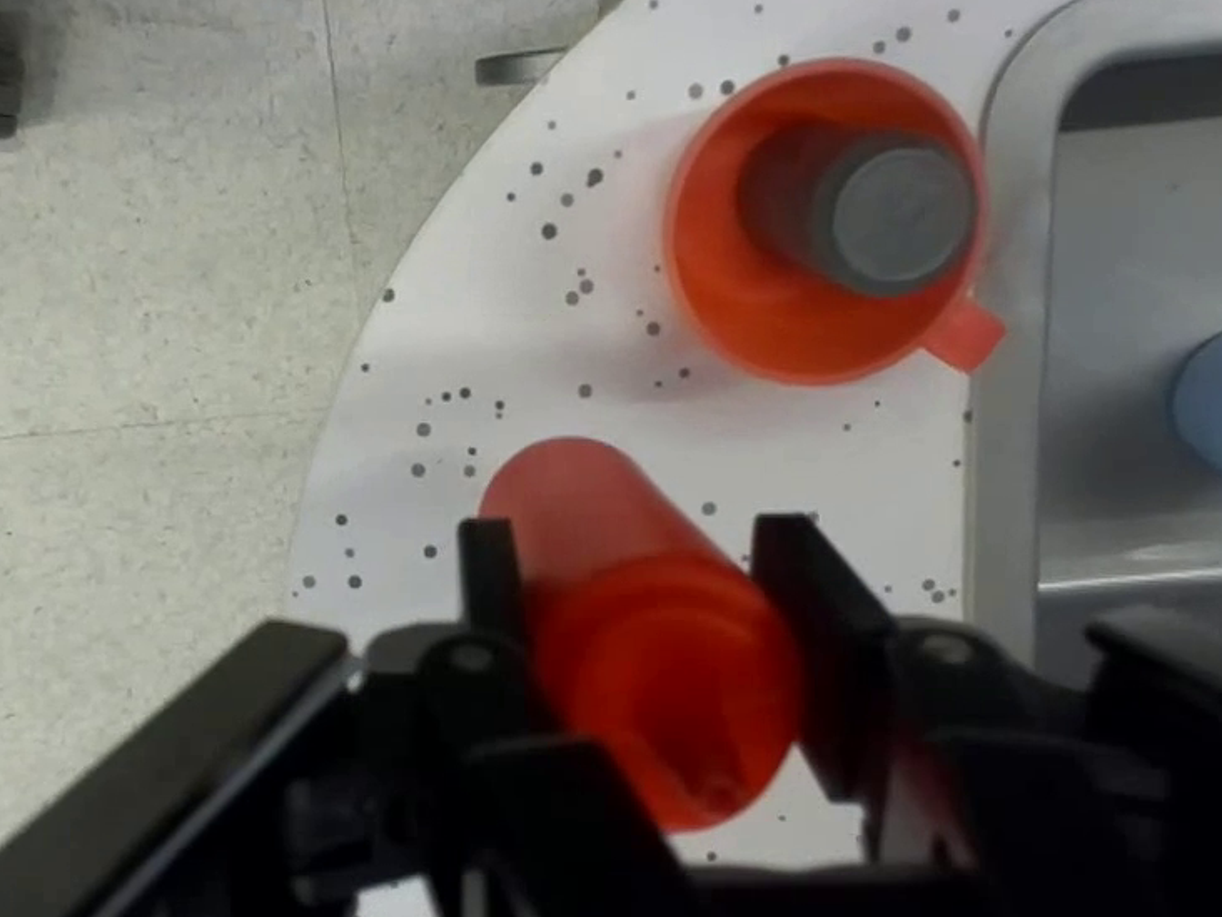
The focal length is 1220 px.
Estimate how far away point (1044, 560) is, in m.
0.346
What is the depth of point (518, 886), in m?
0.086
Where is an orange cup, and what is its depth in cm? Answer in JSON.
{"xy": [772, 313], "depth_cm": 22.3}
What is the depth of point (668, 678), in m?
0.135
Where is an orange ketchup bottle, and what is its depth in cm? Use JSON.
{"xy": [666, 663], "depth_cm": 13.6}
